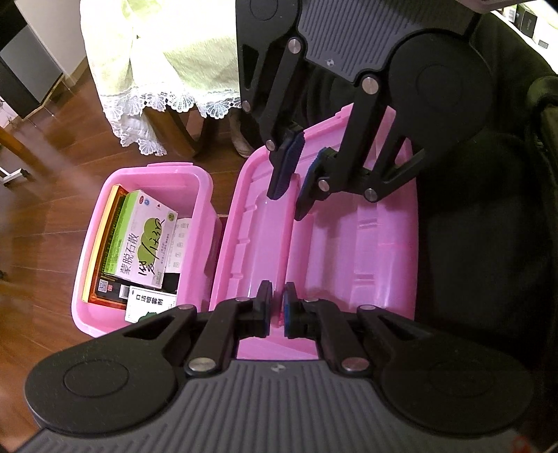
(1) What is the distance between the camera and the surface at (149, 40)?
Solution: About 13.0 inches.
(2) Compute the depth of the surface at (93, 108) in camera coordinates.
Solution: About 38.0 inches.
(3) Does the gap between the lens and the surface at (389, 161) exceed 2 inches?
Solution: Yep.
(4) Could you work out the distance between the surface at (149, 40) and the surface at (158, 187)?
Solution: About 11.1 inches.
